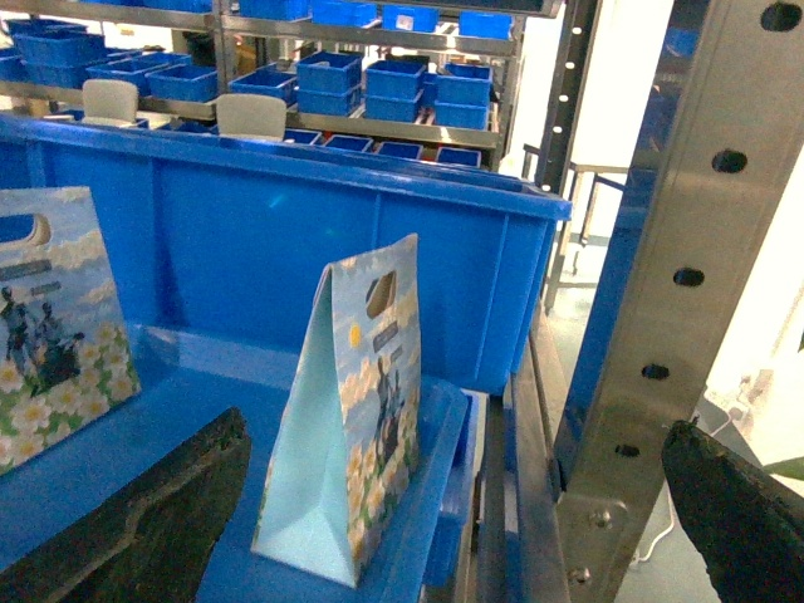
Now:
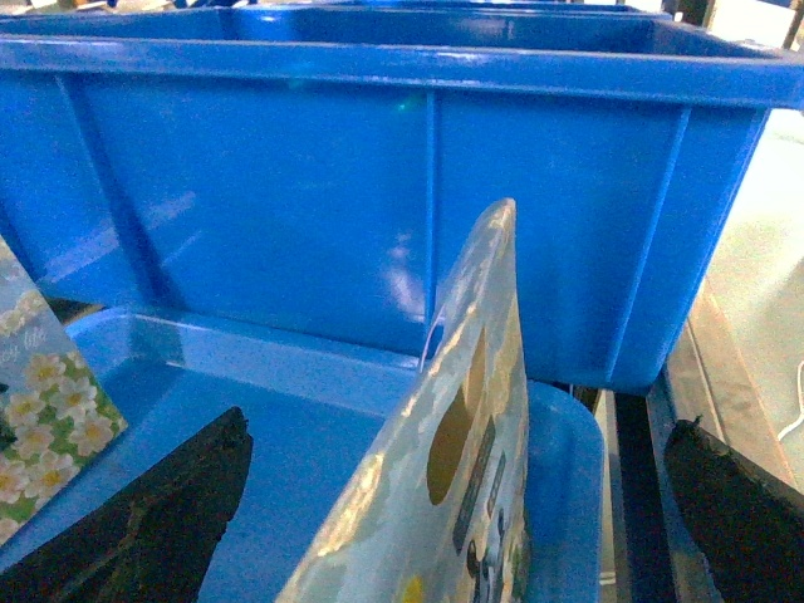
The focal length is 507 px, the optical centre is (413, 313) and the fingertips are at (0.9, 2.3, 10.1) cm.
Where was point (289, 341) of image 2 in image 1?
[262, 345]
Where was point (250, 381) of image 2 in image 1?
[225, 373]
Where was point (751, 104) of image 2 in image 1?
[537, 216]
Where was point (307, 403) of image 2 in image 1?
[265, 388]
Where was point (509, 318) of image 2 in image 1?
[410, 289]
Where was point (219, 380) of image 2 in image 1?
[202, 373]
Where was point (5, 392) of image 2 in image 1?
[82, 339]
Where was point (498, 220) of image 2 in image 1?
[407, 238]
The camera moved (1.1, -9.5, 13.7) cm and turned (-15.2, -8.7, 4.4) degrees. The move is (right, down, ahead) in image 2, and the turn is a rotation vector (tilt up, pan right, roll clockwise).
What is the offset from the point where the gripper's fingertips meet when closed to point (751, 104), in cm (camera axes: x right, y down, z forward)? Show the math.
In image 1: (537, 216)
Lens distortion: small
With the camera's turn undone = (537, 216) rotated by (15.2, 8.7, -4.4) degrees = (625, 41)
Shift in x = 625 − 751 = -126 px
Pixels from centre = 625 − 413 = 212 px
Depth = (focal length × move right − pixels from centre × move ahead) / shift = (507 × 1.1 − 212 × 13.7) / (-126) = (557.7 − 2904.4) / (-126) = -2346.7 / (-126) = 18.6 cm
Right of the camera = (x − centre x) × depth / focal length = (751 − 413) × 18.6 / 507 = 12.4 cm
Down from the camera = (y − centre y) × depth / focal length = (104 − 313) × 18.6 / 507 = -7.7 cm
Offset = (right, down, depth) − fingertips = (12.4, -7.7, 18.6) − (0.9, 2.3, 10.1) = (11.5, -10.0, 8.5) cm
Between the fingers? no
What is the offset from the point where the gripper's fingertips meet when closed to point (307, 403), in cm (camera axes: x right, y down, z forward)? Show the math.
In image 1: (265, 388)
Lens distortion: small
With the camera's turn undone = (265, 388) rotated by (15.2, 8.7, -4.4) degrees = (347, 260)
Shift in y = 260 − 403 = -143 px
Pixels from centre = 260 − 313 = -53 px
Depth = (focal length × move down − pixels from centre × move ahead) / shift = (507 × (-9.5) − (-53) × 13.7) / (-143) = (-4816.5 − (-726.1)) / (-143) = -4090.4 / (-143) = 28.6 cm
Right of the camera = (x − centre x) × depth / focal length = (307 − 413) × 28.6 / 507 = -6.0 cm
Down from the camera = (y − centre y) × depth / focal length = (403 − 313) × 28.6 / 507 = 5.1 cm
Offset = (right, down, depth) − fingertips = (-6.0, 5.1, 28.6) − (0.9, 2.3, 10.1) = (-6.9, 2.8, 18.5) cm
Between the fingers? no
